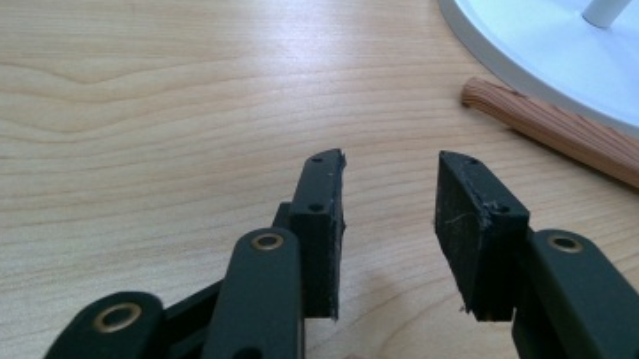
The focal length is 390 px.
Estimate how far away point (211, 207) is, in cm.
12.5
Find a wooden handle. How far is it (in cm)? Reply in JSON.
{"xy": [632, 161], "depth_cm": 16.5}
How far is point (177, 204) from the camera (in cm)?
12.3
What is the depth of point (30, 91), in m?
0.137
